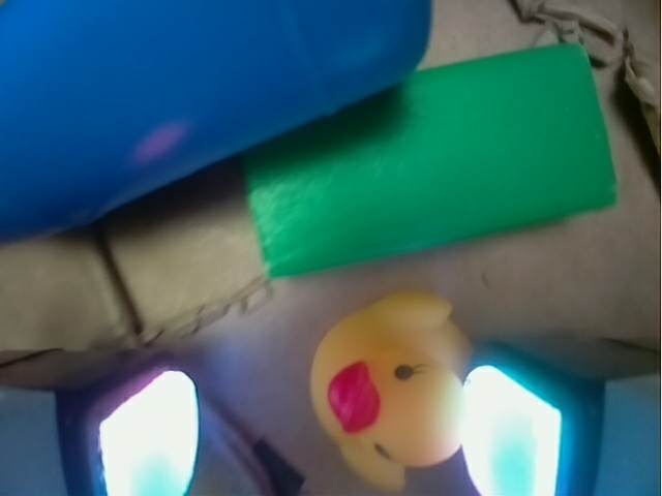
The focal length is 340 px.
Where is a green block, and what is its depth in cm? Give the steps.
Location: (434, 171)
Opposite edges: (247, 197), (604, 120)
Apparent span = sqrt((604 - 247)^2 + (197 - 120)^2) = 365 px
Real span: about 6.1 cm
Depth = focal length * real span / apparent span = 340 * 6.1 / 365 = 5.7 cm
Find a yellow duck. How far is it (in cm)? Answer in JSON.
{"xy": [398, 397], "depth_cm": 5.1}
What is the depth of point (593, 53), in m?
0.063
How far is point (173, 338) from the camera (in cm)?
7.3
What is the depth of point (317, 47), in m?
0.034
